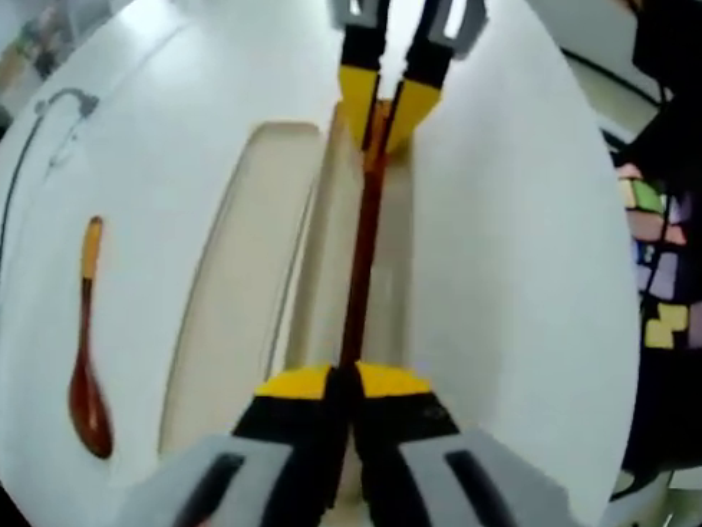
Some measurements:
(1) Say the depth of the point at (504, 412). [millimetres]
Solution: around 129 mm
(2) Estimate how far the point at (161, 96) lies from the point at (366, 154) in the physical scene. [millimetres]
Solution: around 246 mm
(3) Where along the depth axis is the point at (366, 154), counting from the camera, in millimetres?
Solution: around 167 mm
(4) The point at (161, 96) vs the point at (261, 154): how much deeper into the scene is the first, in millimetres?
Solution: around 43 mm
